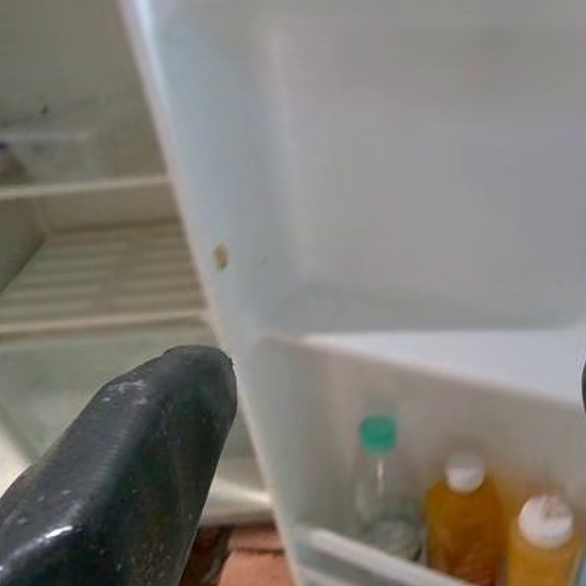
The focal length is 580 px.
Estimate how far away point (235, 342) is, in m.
0.397
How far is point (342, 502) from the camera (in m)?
0.551
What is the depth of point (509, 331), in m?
0.366
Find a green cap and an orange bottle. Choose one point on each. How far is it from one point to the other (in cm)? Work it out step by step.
Green cap: pixel (377, 428), depth ≈ 48.1 cm
Orange bottle: pixel (465, 545), depth ≈ 47.8 cm
Difference across the image ≈ 12.1 cm
Depth difference = 48.1 - 47.8 = 0.3 cm
Total distance = √(difference across the image² + depth difference²) = √(12.1² + 0.3²) = 12.1 cm
